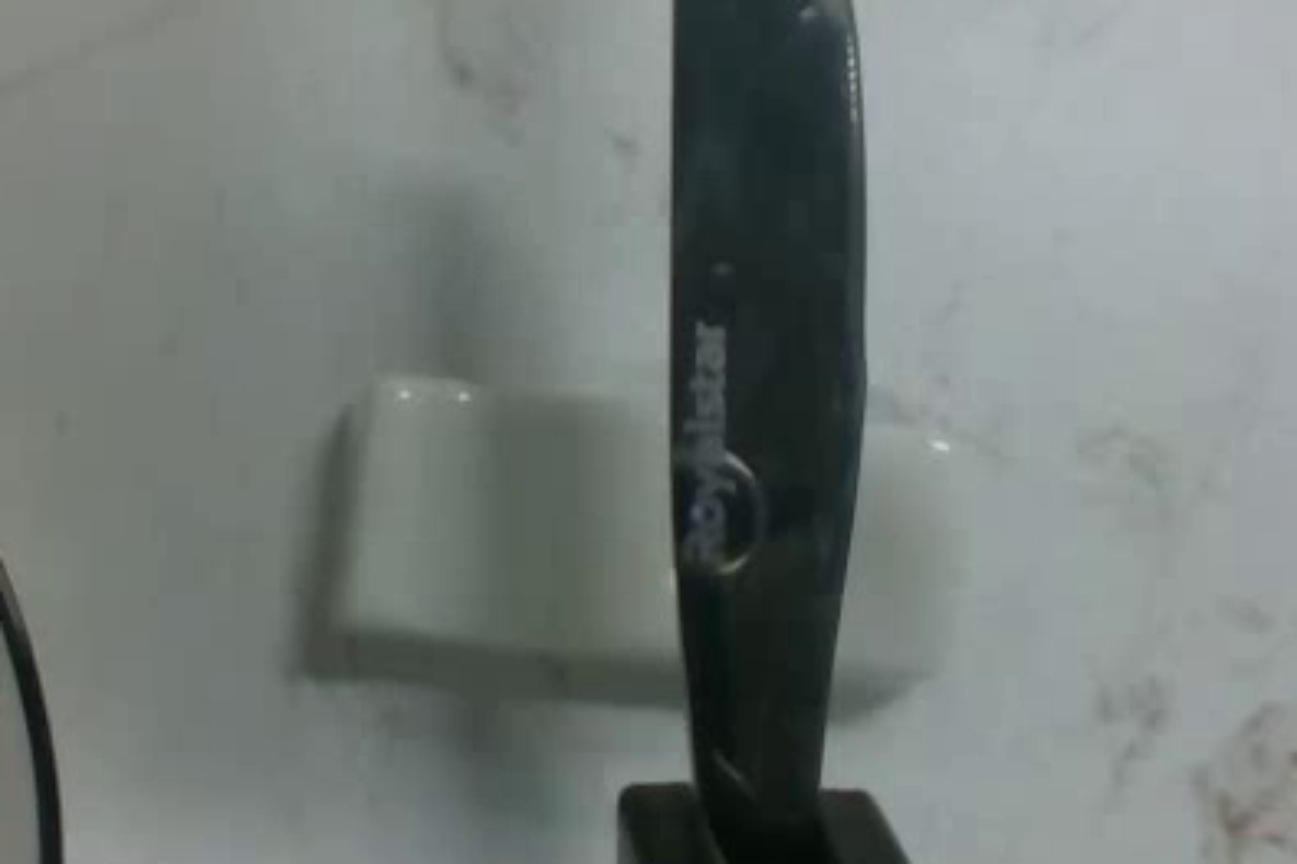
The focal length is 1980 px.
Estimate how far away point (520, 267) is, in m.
0.25
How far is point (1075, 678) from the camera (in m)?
0.24
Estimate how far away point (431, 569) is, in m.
0.23
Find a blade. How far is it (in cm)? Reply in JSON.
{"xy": [766, 248], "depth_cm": 17.2}
